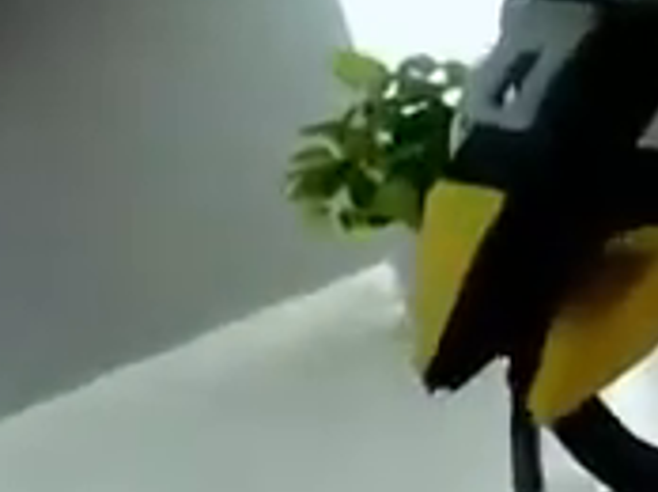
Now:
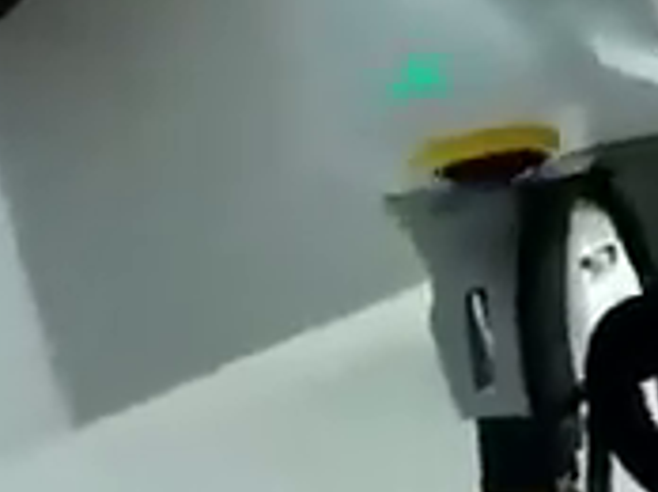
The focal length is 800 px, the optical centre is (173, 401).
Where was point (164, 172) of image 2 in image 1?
[76, 172]
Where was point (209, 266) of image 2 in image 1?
[121, 267]
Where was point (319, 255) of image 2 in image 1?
[231, 255]
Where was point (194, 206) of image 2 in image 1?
[106, 206]
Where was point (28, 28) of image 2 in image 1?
out of view
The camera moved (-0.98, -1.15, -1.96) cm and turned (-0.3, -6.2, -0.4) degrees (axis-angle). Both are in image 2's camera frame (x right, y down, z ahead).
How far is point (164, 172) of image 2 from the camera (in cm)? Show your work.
Same point in image 1: (76, 172)
Lens distortion: too large to triangulate
Depth by eye ≈ 306.9 cm
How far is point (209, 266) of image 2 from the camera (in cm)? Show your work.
Same point in image 1: (121, 267)
Lens distortion: small
With the camera's turn undone = (121, 267) rotated by (0.3, 6.2, 0.4) degrees = (209, 263)
Shift in y = 263 − 266 = -3 px, too small to triangulate
Depth by eye ≈ 308.1 cm
